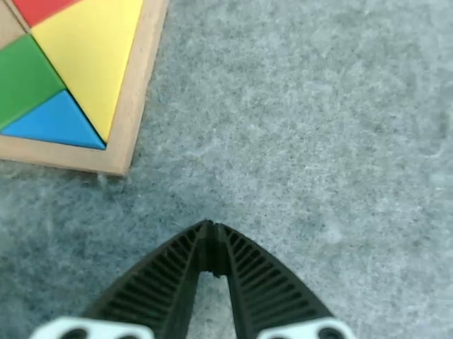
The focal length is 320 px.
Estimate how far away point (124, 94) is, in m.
0.147
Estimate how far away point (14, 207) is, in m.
0.141
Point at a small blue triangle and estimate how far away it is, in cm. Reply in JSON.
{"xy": [57, 121], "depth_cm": 14.2}
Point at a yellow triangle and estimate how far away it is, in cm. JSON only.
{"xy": [85, 40], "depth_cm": 15.0}
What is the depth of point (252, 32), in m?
0.162
